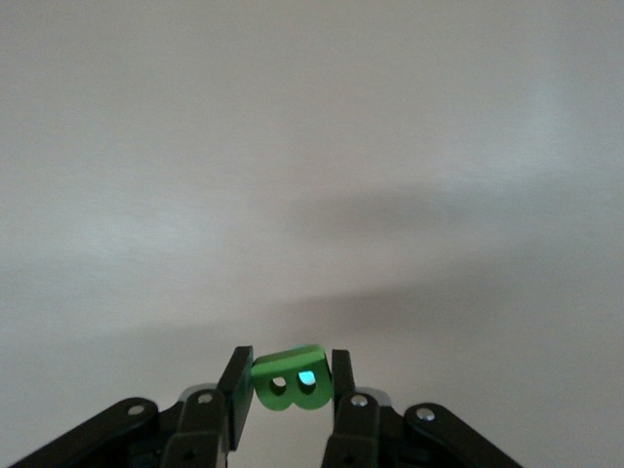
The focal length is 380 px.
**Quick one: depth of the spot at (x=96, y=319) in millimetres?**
262

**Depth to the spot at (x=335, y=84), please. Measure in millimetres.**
263

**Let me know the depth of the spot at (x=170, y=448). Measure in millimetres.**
88

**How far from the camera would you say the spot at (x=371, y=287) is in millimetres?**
268

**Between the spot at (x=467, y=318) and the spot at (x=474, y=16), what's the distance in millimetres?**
215

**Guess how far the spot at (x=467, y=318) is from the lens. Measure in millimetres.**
272

